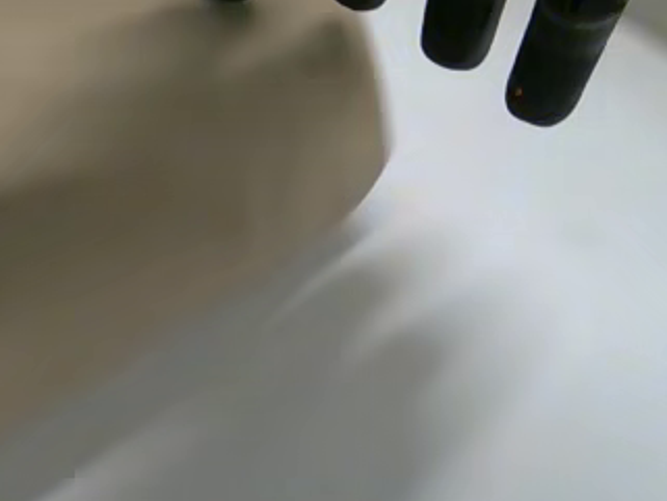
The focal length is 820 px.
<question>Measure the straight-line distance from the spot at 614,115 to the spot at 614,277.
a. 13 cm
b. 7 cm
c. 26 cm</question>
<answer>a</answer>
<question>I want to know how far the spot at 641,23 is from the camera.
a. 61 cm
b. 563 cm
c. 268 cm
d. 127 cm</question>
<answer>a</answer>
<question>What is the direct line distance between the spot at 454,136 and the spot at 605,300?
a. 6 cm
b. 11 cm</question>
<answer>b</answer>
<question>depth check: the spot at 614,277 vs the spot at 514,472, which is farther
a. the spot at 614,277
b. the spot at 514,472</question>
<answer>a</answer>
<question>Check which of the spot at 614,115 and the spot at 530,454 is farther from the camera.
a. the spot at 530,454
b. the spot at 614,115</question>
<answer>b</answer>
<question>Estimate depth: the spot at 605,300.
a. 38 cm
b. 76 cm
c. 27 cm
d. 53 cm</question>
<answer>a</answer>
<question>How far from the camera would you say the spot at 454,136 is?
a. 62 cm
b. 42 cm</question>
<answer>b</answer>
